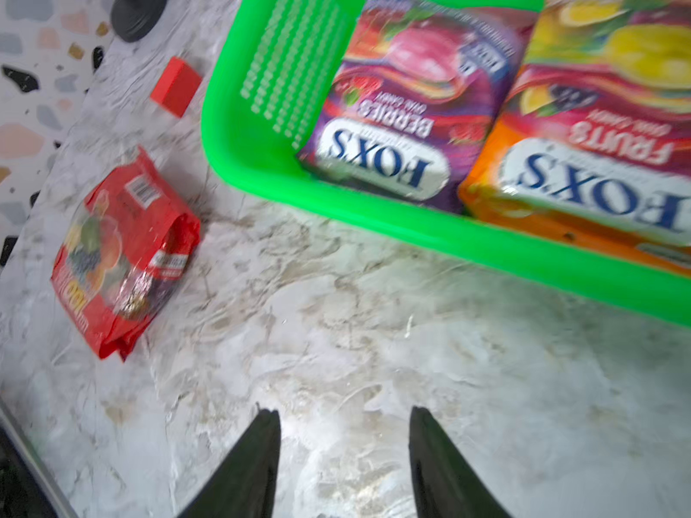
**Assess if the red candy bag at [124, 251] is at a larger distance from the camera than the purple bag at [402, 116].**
Yes.

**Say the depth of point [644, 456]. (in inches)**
6.4 in.

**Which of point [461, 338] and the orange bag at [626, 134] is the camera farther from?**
Point [461, 338].

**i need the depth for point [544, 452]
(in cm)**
17.9 cm.

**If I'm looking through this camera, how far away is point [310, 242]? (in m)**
0.271 m.

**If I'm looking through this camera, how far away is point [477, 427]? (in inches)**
7.6 in.

